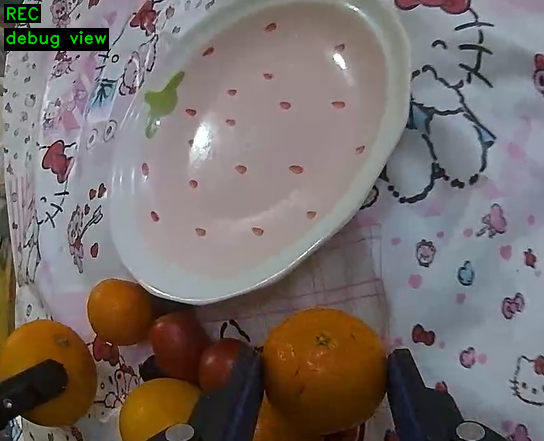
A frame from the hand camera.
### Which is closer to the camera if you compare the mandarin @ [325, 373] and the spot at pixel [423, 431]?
the spot at pixel [423, 431]

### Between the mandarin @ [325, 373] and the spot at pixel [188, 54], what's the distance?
9.2 inches

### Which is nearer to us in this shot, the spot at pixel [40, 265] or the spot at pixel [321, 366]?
the spot at pixel [321, 366]

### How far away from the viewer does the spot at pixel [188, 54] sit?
10.0 inches

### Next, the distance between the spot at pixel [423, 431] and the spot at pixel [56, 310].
11.1 inches

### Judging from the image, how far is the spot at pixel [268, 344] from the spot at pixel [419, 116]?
4.4 inches

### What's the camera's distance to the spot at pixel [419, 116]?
6.1 inches

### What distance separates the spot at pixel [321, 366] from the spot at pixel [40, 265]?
10.7 inches

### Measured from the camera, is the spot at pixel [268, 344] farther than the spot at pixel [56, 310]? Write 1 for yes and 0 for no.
0

